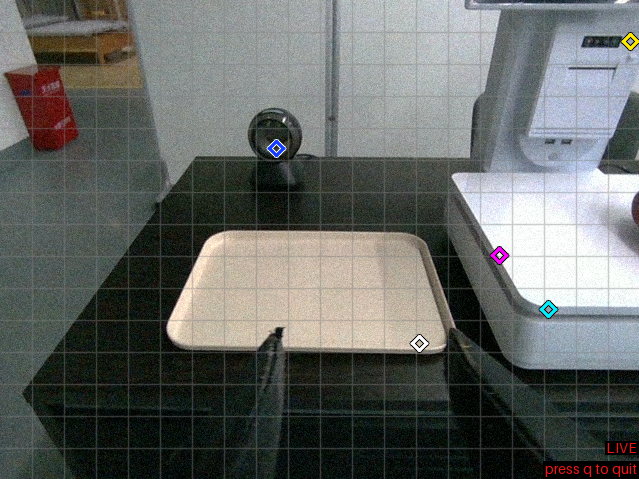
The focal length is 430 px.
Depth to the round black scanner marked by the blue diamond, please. It's roughly 71.9 cm from the lens.
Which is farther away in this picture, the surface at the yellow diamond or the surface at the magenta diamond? The surface at the yellow diamond is farther.
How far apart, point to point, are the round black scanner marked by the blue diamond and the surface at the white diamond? approx 42.8 cm
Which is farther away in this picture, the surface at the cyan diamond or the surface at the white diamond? It would be the surface at the white diamond.
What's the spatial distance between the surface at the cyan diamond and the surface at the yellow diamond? 41.2 cm
